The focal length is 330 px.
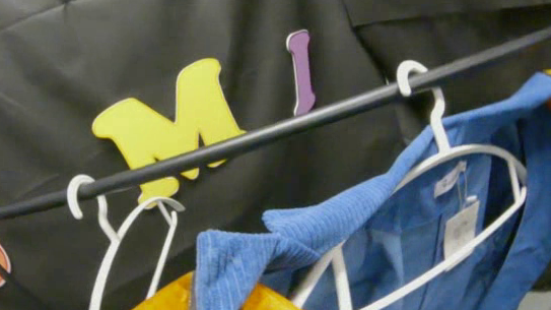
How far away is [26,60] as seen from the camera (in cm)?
47.3

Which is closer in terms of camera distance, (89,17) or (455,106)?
(89,17)

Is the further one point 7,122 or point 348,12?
point 348,12

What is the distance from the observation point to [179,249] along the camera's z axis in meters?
0.747

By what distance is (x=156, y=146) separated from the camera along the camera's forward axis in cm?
66.4

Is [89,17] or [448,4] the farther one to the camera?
[448,4]

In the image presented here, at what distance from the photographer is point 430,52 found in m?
0.836

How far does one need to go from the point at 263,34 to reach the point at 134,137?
453 millimetres

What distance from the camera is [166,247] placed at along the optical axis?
71.4 centimetres

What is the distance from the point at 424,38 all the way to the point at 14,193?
3.696ft

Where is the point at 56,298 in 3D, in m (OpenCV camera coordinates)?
(-0.498, 0.412, 0.579)

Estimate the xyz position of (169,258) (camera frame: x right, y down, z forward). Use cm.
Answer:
(-24.9, 29.6, 73.6)

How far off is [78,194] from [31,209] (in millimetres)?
77

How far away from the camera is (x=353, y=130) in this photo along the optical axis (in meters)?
1.028

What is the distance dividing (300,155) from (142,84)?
491mm

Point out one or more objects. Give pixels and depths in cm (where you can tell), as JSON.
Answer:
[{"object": "black rail", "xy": [271, 130], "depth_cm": 26.1}, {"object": "blue garment", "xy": [423, 238]}, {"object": "white hanger", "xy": [454, 208]}]

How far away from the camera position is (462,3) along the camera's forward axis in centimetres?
65.2

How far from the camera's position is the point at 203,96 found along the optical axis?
2.338 feet
